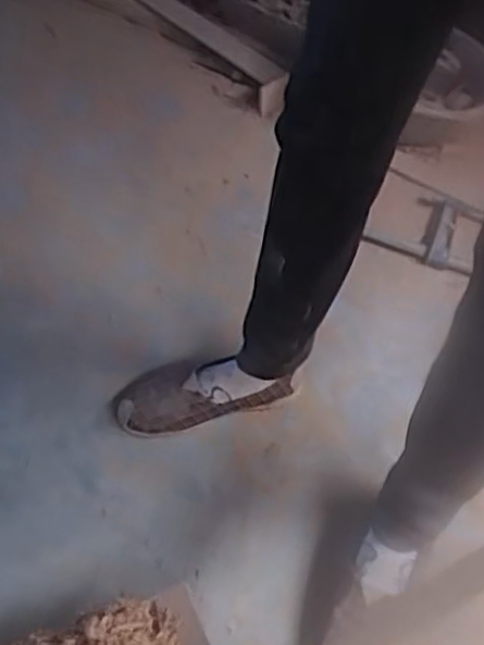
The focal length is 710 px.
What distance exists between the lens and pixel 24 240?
1170 millimetres

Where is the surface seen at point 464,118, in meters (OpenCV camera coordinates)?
(0.435, -0.396, 1.411)

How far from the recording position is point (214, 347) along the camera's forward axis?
102.5 cm

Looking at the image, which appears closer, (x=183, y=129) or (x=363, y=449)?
(x=363, y=449)

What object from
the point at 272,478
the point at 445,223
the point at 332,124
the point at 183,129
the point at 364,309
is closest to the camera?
the point at 332,124

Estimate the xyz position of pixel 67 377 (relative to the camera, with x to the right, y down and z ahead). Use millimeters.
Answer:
(-237, 77, 961)

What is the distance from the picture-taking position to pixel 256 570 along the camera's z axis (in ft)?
2.659

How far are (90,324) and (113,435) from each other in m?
0.207

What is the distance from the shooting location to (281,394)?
3.074ft

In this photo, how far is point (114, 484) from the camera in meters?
0.864

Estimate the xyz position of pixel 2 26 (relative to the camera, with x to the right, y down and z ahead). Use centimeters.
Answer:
(-51.3, -63.1, 156.5)

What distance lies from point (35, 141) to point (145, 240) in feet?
1.159

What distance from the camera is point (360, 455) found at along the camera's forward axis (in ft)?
3.105

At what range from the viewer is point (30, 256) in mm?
1143

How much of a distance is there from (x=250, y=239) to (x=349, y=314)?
0.222 metres

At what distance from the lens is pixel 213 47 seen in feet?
5.097

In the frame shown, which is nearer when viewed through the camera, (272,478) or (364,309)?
(272,478)

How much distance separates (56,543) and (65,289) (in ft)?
1.383

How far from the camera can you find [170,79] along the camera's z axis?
1.503 m

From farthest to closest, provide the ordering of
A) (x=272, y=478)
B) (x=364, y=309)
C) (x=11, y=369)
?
(x=364, y=309)
(x=11, y=369)
(x=272, y=478)

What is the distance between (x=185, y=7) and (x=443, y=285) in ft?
3.071

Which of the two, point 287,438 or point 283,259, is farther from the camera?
point 287,438

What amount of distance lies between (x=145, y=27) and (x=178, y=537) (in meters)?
1.209
